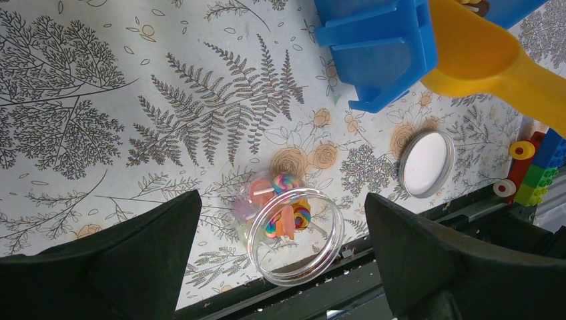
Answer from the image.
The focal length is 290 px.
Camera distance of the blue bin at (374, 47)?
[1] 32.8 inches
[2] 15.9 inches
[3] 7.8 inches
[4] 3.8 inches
[3]
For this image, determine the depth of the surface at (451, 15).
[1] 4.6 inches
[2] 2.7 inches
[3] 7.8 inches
[3]
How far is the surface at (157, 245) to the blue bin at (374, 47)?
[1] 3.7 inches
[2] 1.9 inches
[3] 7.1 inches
[3]
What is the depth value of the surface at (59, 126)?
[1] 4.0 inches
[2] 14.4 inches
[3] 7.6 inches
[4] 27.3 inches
[3]
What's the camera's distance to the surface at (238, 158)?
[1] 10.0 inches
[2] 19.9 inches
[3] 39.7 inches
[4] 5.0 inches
[1]
